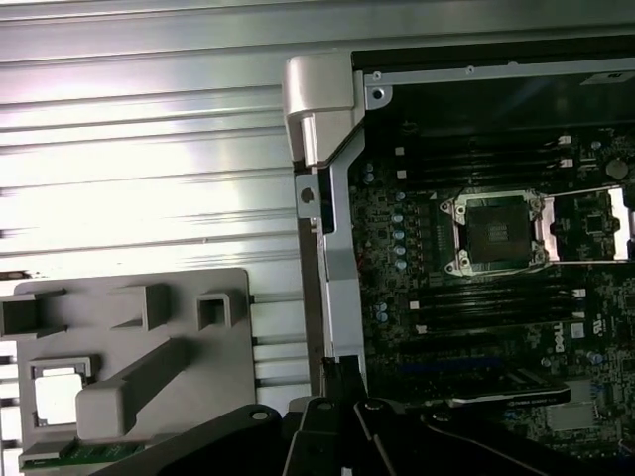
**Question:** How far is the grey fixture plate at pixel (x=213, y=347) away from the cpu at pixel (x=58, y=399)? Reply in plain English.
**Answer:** That's roughly 0.143m.

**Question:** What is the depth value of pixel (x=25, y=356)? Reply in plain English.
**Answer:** About 0.363m from the camera.

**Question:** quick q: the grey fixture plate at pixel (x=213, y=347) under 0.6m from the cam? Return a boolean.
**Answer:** true

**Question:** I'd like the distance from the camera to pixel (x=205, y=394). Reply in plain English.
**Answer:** Close to 0.365m.

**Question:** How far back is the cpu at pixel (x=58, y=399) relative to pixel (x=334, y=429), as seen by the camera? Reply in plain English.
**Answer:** 0.246m farther.

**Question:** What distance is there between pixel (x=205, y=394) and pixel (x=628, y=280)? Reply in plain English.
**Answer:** Just about 0.404m.

